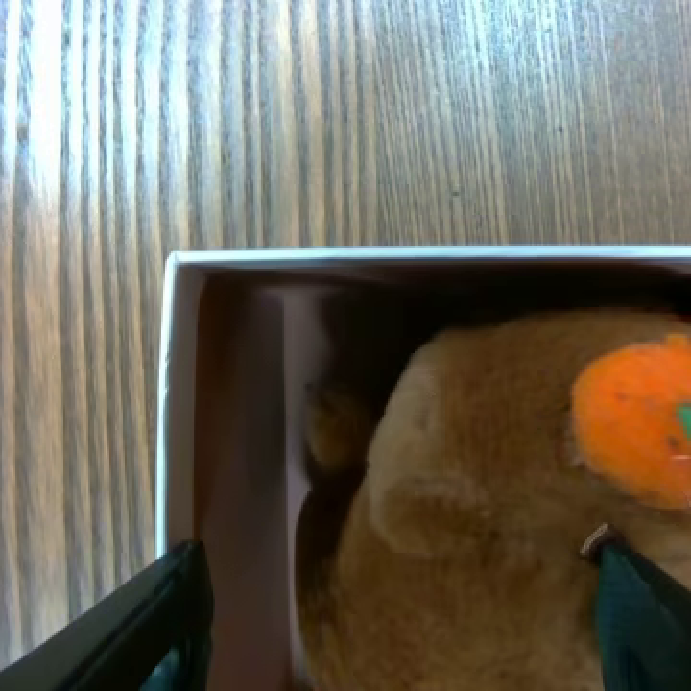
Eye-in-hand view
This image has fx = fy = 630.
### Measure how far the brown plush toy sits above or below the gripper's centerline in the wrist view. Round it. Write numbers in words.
Two centimetres up

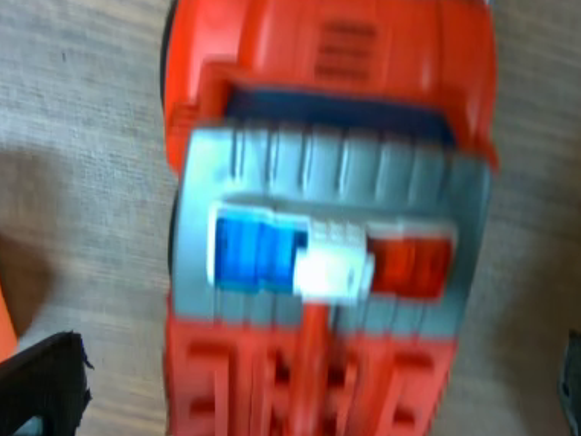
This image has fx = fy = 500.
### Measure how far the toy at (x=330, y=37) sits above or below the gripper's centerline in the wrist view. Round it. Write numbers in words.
Six centimetres up

